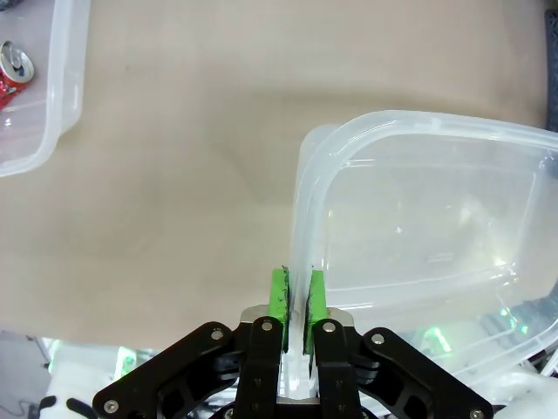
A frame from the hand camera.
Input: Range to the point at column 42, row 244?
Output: The camera sees the point at column 42, row 244 at a depth of 11.4 inches.
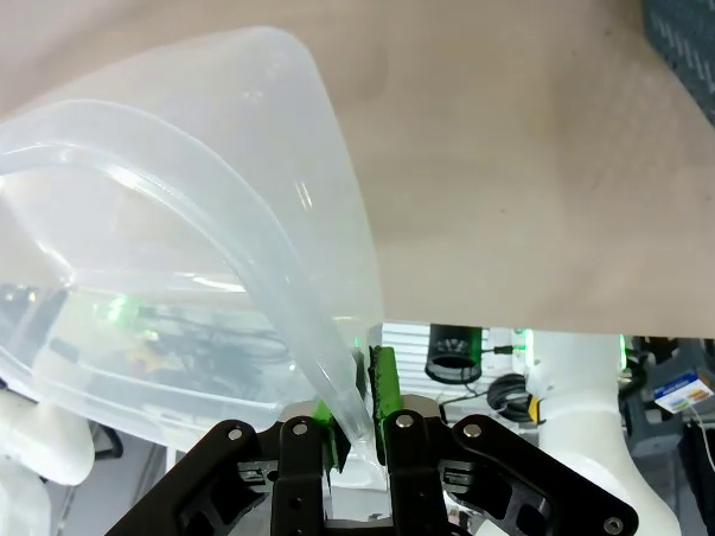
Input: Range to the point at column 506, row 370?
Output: The camera sees the point at column 506, row 370 at a depth of 28.7 inches.
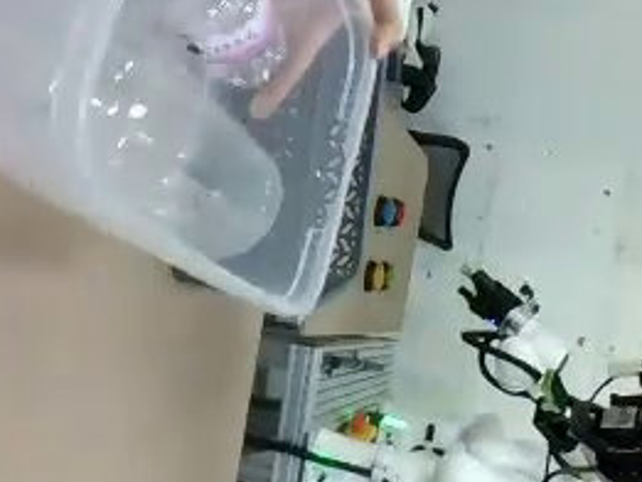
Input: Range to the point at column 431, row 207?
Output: The camera sees the point at column 431, row 207 at a depth of 126.3 inches.
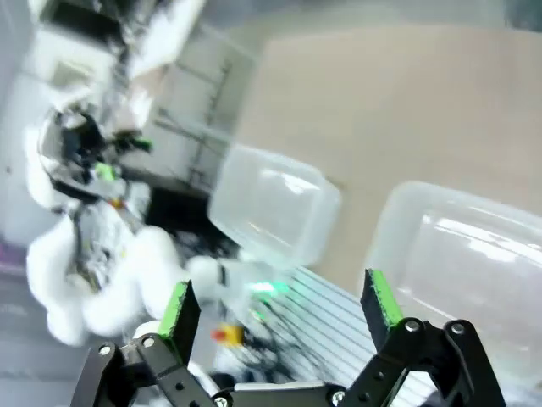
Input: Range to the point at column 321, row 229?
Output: The camera sees the point at column 321, row 229 at a depth of 25.5 inches.
